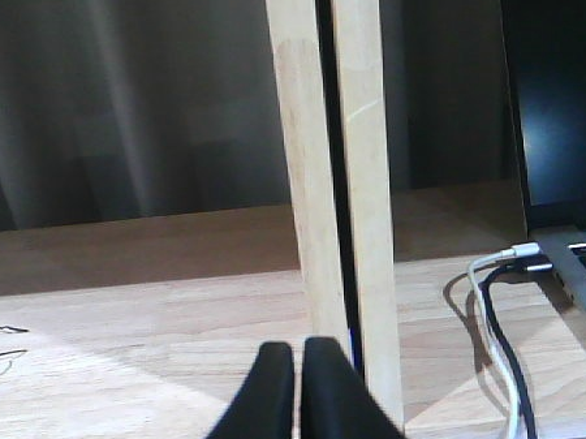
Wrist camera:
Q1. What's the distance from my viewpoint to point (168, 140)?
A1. 676 mm

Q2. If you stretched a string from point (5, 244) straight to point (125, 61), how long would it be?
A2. 208 mm

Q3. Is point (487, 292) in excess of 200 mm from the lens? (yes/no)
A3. yes

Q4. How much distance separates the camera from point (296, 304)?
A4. 450 mm

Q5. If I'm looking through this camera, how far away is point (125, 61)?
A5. 639 mm

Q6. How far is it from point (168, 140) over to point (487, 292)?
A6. 390 mm

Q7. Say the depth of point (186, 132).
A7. 674 mm

